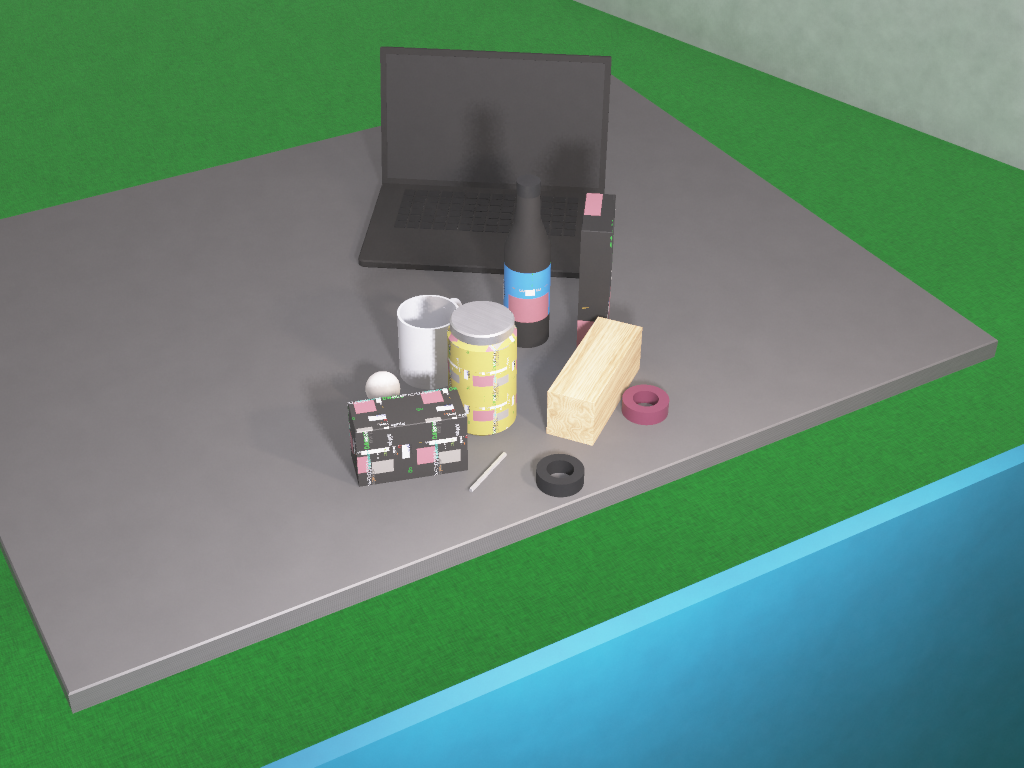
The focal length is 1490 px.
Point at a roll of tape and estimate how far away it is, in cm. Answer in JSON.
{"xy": [560, 484], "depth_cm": 169.5}
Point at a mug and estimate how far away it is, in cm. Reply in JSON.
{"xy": [424, 340], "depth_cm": 182.6}
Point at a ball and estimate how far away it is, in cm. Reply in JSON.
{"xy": [382, 385], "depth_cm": 181.4}
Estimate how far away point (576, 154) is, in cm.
222.7
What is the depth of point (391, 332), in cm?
197.1
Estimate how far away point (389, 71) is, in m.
2.196
